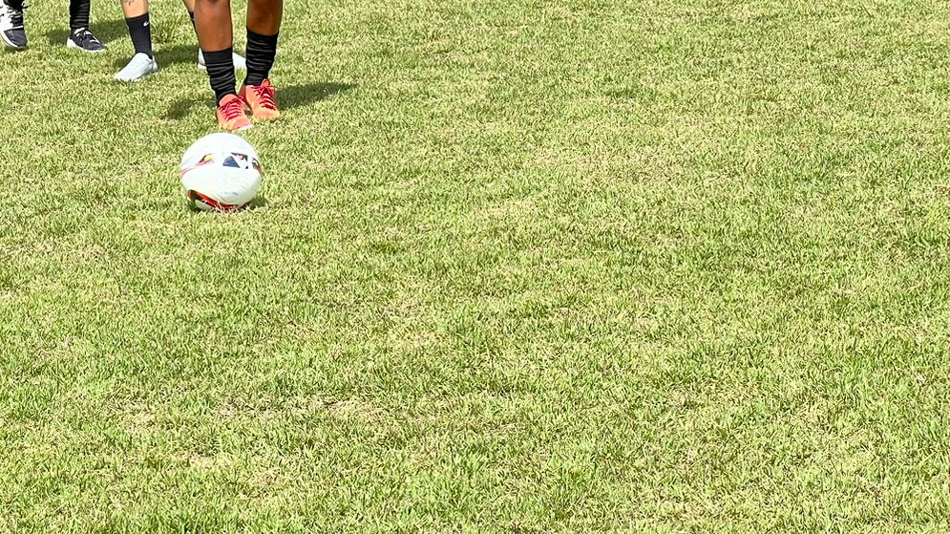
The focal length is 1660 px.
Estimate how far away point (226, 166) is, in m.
5.930
